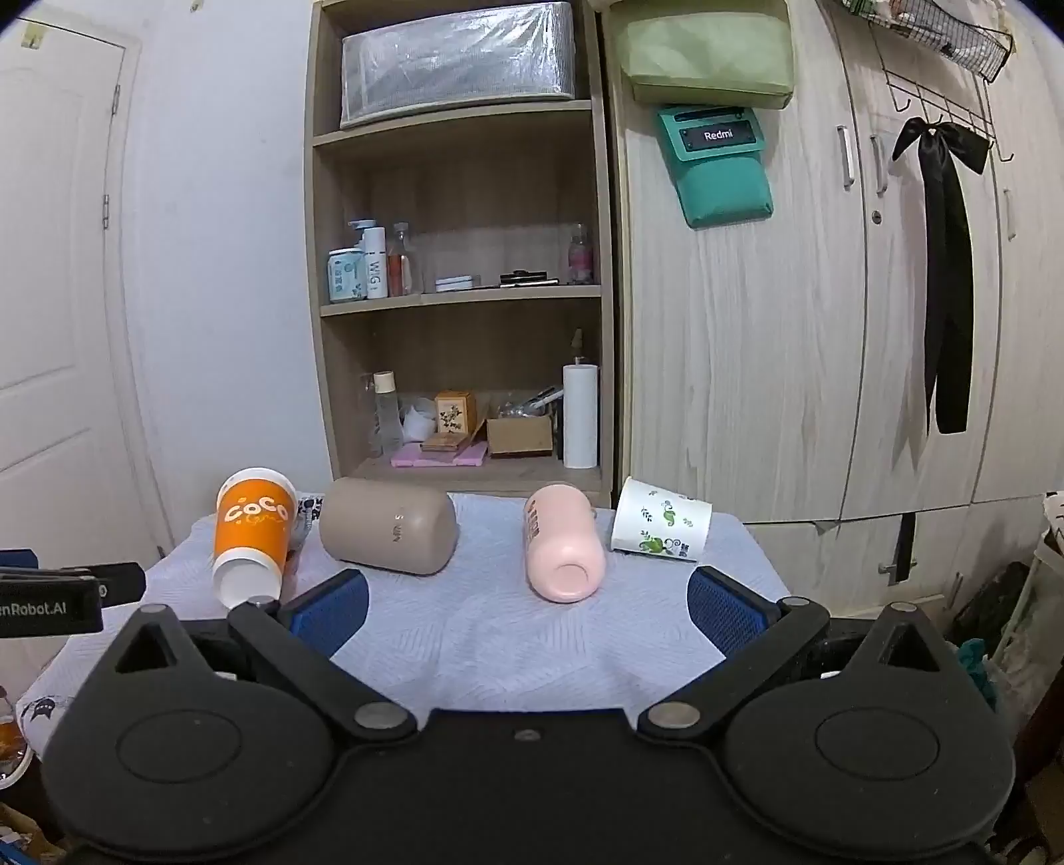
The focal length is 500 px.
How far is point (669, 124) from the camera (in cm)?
51.3
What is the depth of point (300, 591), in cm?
37.7
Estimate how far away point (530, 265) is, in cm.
94.3
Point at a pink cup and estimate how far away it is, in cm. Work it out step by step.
Position in the image: (562, 549)
Edge pixels: (523, 544), (603, 542)
Span in pixels = √((603 - 523)² + (544 - 542)²) = 80 px
Actual span ≈ 6.0 cm
Depth = focal length × actual span / span in pixels = 500 × 6.0 / 80 = 37.5 cm
